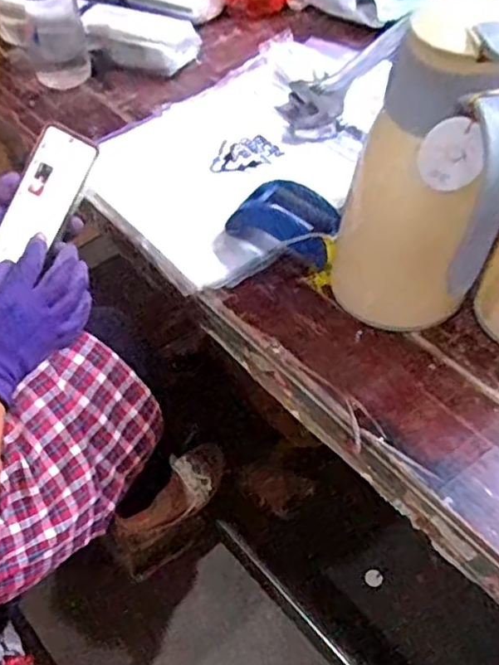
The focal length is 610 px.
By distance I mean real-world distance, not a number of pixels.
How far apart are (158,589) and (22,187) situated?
79.0 centimetres

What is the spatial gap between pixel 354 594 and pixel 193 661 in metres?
0.35

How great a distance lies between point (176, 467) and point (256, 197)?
514mm

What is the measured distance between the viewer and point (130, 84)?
3.263ft

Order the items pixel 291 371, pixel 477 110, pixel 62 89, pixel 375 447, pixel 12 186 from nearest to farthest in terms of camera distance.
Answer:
pixel 477 110, pixel 375 447, pixel 291 371, pixel 12 186, pixel 62 89

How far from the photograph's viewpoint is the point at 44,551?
0.57 metres

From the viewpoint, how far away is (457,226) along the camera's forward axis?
0.56m

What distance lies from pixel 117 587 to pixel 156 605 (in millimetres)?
87

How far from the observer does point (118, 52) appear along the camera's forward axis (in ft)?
3.27

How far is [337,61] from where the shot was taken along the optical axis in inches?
39.01

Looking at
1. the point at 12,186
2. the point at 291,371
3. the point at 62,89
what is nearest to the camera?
the point at 291,371

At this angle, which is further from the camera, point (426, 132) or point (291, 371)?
point (291, 371)

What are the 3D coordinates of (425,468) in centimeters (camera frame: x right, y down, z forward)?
(15.5, 12.2, 53.6)

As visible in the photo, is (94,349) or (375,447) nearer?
(375,447)

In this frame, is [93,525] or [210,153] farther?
[210,153]

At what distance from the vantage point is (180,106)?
3.059 ft

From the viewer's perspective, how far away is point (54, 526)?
582mm

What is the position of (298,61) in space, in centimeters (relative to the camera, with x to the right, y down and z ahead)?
(6.5, -37.0, 98.9)

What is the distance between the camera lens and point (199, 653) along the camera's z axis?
1044 millimetres

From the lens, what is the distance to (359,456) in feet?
1.89

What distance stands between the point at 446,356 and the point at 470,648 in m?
0.74

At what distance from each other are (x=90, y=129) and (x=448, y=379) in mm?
612

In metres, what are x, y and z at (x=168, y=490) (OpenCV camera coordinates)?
(-0.140, 0.273, 1.008)
